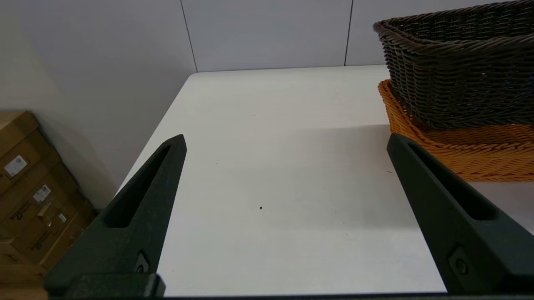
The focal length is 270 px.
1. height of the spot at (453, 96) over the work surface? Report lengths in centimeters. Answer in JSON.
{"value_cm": 13.4}
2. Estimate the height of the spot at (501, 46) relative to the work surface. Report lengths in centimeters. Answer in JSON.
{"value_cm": 19.3}
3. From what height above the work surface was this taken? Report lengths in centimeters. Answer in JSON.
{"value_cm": 29.2}
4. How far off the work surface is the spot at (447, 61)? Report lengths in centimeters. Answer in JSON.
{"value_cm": 17.7}
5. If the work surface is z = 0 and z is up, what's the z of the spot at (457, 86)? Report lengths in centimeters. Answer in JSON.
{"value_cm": 14.8}
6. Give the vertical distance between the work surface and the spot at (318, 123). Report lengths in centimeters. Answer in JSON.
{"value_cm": 0.0}
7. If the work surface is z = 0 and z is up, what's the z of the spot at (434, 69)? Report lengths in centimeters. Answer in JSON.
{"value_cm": 16.6}
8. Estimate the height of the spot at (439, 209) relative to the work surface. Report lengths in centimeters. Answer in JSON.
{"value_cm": 22.0}
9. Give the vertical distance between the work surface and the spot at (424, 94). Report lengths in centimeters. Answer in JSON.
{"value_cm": 13.1}
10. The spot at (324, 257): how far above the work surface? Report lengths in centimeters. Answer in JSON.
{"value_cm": 0.0}
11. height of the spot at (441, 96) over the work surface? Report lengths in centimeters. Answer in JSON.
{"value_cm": 13.3}
